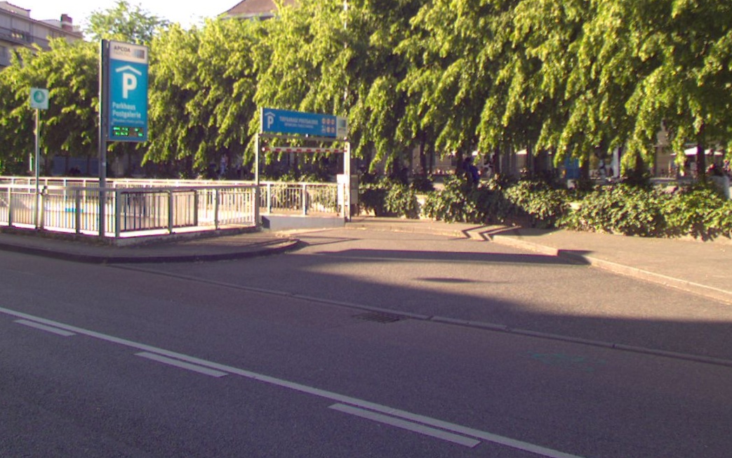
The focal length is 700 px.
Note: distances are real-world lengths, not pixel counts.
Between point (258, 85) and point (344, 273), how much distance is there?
46.8 ft

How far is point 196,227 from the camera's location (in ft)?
48.1

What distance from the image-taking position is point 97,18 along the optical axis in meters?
49.6

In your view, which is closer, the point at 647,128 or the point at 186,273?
the point at 186,273

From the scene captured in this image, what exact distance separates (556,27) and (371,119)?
17.2 feet

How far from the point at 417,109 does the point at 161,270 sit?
8.83 meters

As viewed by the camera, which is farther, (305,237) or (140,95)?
(305,237)

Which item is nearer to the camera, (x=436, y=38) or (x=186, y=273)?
(x=186, y=273)

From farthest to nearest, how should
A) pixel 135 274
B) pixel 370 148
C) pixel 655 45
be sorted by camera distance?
pixel 370 148, pixel 655 45, pixel 135 274

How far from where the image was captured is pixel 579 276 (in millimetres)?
10817

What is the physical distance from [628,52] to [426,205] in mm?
7007

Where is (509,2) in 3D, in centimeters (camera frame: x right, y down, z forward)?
(355, -549, 1750)

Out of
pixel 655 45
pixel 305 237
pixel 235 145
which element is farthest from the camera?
pixel 235 145

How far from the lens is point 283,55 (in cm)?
2352

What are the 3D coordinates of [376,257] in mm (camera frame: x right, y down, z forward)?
(157, 483, 12677)

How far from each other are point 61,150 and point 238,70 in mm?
10582

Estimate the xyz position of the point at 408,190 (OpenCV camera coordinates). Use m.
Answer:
(1.22, -1.11, 20.73)

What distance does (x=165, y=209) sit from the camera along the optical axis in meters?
13.9

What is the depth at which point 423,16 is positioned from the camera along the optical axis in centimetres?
1823

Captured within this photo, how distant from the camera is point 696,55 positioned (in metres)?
13.4

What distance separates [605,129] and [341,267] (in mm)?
6862

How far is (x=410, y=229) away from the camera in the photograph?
1818 centimetres

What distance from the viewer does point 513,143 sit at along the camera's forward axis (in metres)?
16.8
